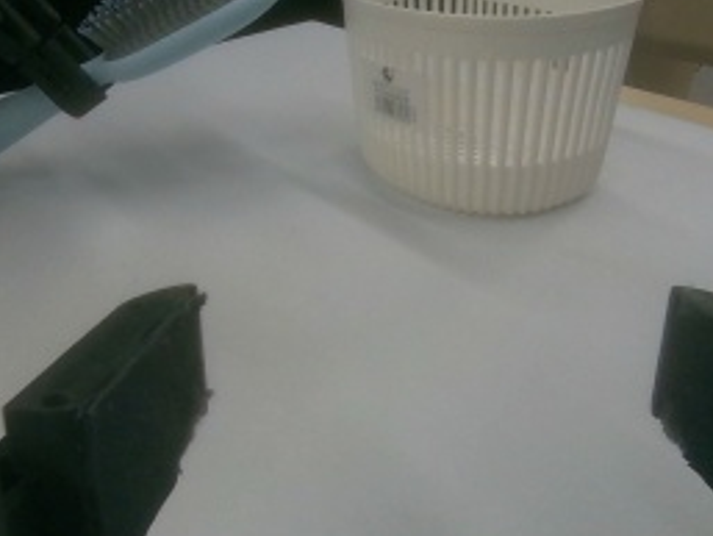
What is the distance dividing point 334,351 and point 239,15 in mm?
201

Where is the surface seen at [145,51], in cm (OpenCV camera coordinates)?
(-11.3, -11.7, 33.0)

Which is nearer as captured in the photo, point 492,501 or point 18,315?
point 492,501

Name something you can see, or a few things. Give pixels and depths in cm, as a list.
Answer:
- table [414,351]: 23.9 cm
- brush [134,29]: 33.8 cm

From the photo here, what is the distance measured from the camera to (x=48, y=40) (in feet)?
1.061

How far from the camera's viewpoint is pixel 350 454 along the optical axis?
20.1 centimetres

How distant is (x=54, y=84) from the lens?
1.081 feet

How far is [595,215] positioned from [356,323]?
15.0 centimetres

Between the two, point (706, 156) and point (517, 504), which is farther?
point (706, 156)

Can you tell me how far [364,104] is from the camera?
328 mm

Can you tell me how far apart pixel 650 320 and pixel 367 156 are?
0.590ft

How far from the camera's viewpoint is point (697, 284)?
26.5 cm

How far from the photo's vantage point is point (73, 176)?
38.2 cm

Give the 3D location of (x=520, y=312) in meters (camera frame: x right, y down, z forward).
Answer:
(0.070, 0.019, 0.256)

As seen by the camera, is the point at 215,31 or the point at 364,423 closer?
the point at 364,423

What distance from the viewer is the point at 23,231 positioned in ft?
1.086

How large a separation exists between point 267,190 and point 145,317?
0.914ft

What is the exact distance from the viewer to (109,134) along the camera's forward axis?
433mm
